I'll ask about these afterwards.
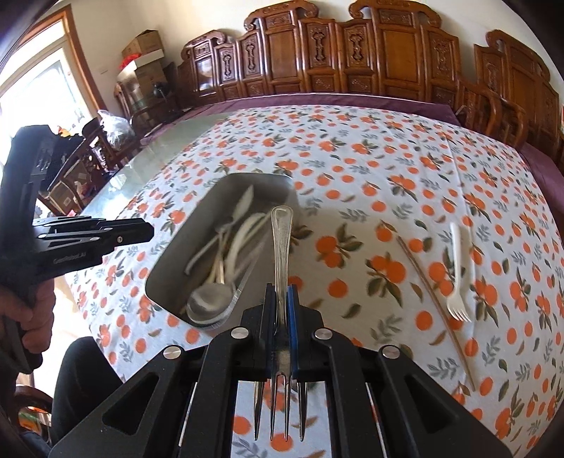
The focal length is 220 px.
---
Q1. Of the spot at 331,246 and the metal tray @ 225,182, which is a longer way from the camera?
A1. The metal tray @ 225,182

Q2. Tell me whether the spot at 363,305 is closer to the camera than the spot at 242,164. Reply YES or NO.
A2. YES

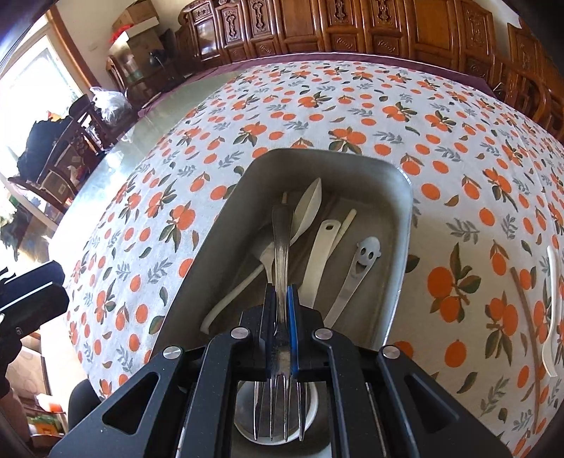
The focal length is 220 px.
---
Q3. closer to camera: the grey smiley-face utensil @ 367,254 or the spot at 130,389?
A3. The spot at 130,389

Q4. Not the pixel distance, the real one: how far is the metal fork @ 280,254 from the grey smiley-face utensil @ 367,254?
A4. 2.7 inches

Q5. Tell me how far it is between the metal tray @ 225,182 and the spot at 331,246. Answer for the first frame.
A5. 7.0 inches

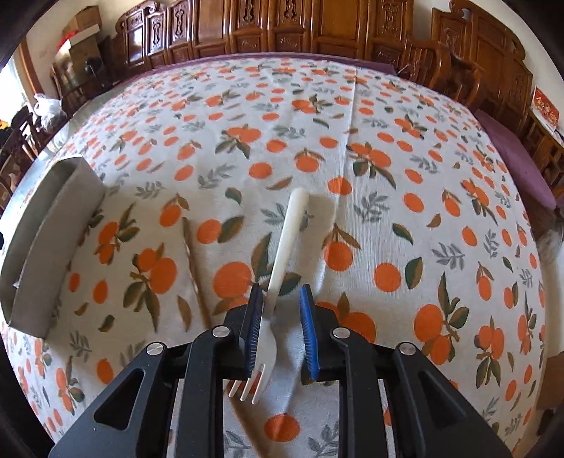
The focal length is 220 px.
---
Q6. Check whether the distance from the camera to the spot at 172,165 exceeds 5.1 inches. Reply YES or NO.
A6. YES

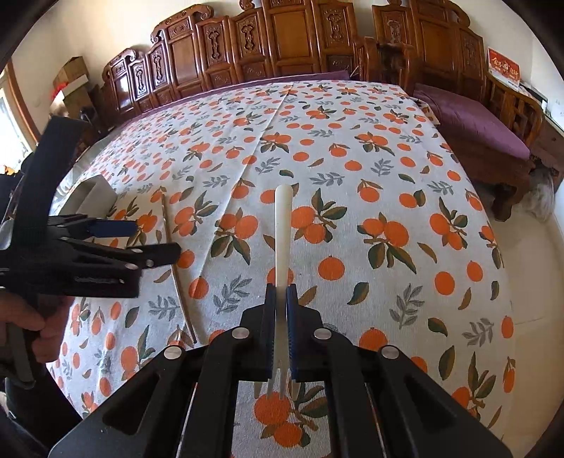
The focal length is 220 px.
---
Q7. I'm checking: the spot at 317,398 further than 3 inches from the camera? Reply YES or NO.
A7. YES

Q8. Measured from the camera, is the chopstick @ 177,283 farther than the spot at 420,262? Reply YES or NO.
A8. YES

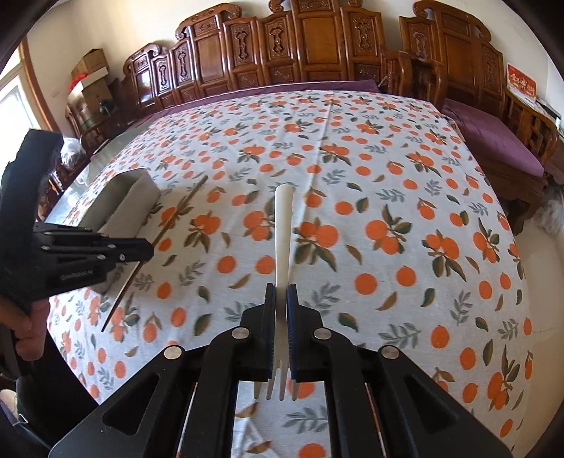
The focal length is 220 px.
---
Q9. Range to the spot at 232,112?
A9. 19.9 inches

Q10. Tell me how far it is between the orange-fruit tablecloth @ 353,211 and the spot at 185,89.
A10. 63.3 inches

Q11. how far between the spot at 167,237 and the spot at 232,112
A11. 16.4 inches

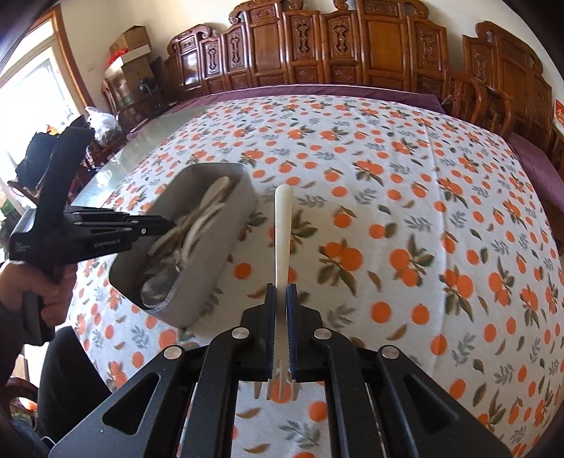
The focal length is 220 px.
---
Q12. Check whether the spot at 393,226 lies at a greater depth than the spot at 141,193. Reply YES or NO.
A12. NO

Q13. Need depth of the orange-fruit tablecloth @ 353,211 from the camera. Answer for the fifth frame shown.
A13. 9.2 inches

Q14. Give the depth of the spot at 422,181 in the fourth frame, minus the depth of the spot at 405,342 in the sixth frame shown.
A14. 2.0 inches

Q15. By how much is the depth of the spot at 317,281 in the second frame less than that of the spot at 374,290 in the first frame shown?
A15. 2.5 inches

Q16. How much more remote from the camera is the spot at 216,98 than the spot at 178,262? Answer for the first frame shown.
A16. 45.5 inches

